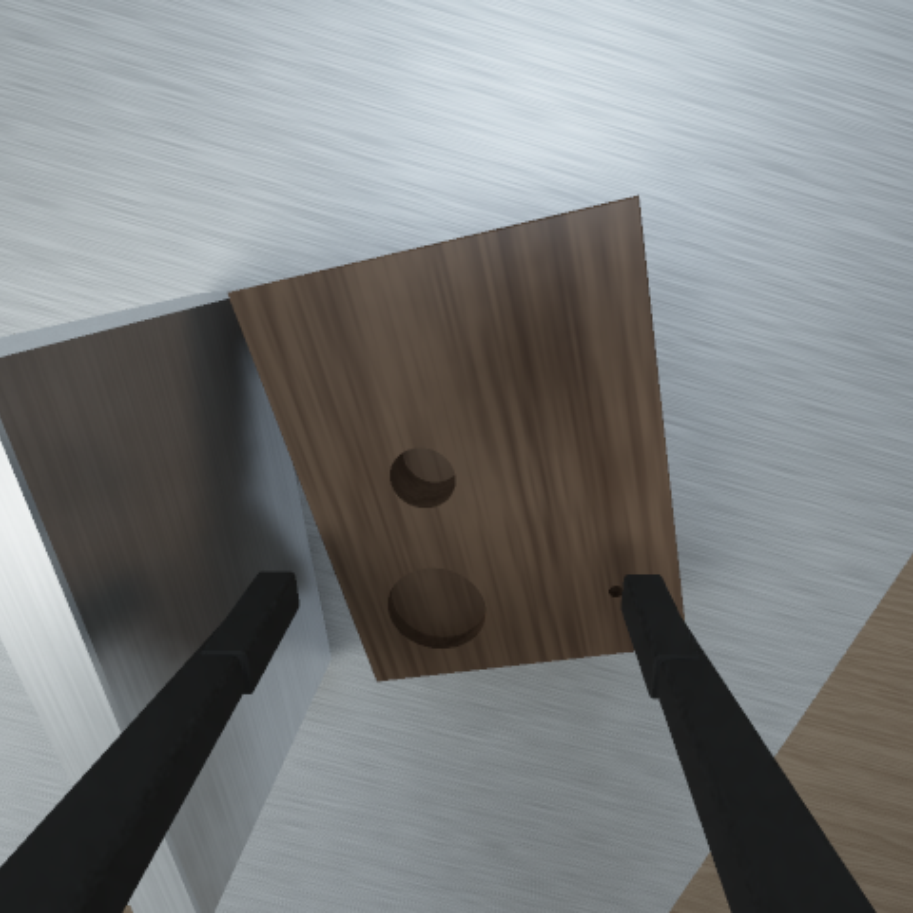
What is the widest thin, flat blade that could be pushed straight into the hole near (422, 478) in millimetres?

roughly 20 mm

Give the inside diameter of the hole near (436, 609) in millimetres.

roughly 33 mm

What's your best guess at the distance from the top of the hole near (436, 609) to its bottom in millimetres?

roughly 6 mm

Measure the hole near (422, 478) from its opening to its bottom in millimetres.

roughly 19 mm

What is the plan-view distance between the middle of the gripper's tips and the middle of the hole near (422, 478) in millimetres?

roughly 23 mm

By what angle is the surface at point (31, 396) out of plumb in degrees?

roughly 0 deg

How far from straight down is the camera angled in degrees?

roughly 24 deg

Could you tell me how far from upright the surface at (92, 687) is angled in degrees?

roughly 89 deg

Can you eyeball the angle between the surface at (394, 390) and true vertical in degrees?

roughly 90 deg

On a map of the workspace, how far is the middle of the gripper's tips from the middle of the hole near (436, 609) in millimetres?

roughly 33 mm

